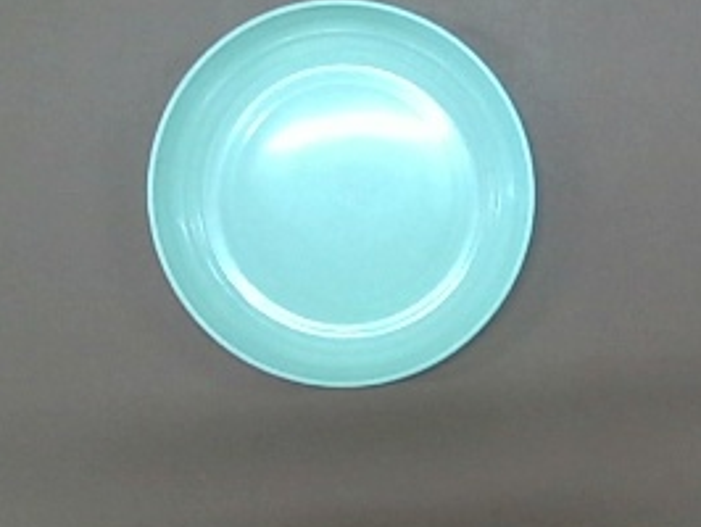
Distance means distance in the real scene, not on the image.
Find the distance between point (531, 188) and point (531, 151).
~1.2 in
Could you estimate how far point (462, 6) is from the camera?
It's about 21.3 in away.
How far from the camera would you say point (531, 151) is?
Maybe 21.4 in.
